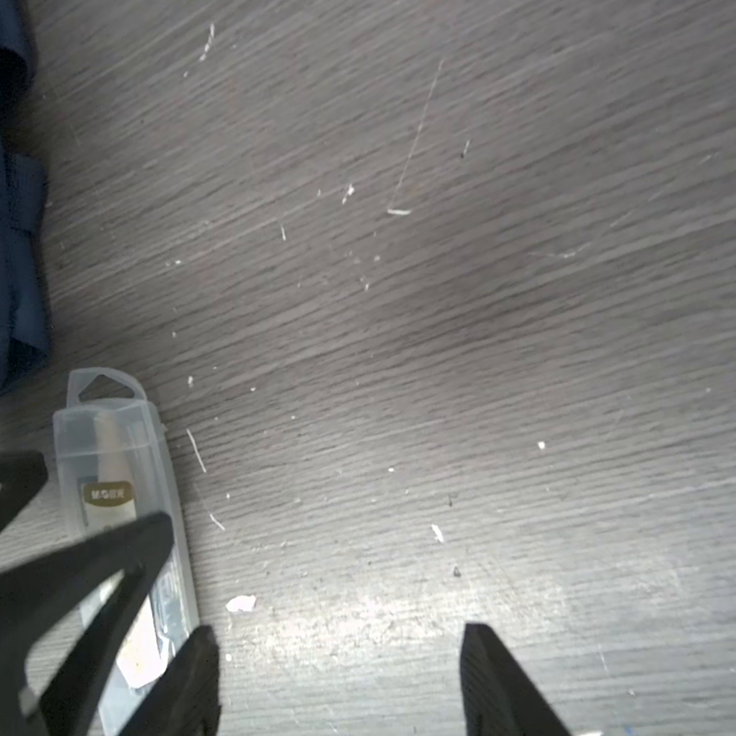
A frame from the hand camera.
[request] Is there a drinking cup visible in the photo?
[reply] No, there is not.
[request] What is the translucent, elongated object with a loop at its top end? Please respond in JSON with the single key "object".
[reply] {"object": "plastic case"}
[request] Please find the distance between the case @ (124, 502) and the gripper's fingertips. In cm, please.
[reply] 12.3
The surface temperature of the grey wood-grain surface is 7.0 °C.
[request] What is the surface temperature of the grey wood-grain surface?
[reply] 7.0 °C
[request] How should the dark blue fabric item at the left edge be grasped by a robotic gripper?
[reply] It should be pinched gently by a fold of the fabric and lifted slowly.
